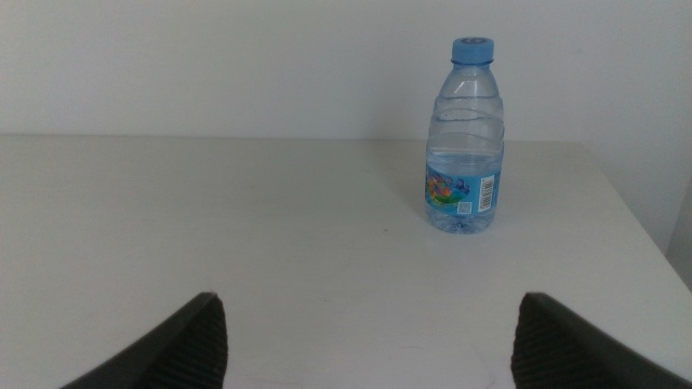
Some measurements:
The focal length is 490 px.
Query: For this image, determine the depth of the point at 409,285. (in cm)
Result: roughly 38.8 cm
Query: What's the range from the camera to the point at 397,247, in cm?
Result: roughly 43.3 cm
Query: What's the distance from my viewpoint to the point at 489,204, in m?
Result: roughly 0.429 m
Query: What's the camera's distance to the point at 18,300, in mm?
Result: roughly 384 mm
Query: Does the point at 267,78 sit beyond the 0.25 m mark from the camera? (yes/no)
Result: yes
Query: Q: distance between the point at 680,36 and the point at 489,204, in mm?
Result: roughly 333 mm
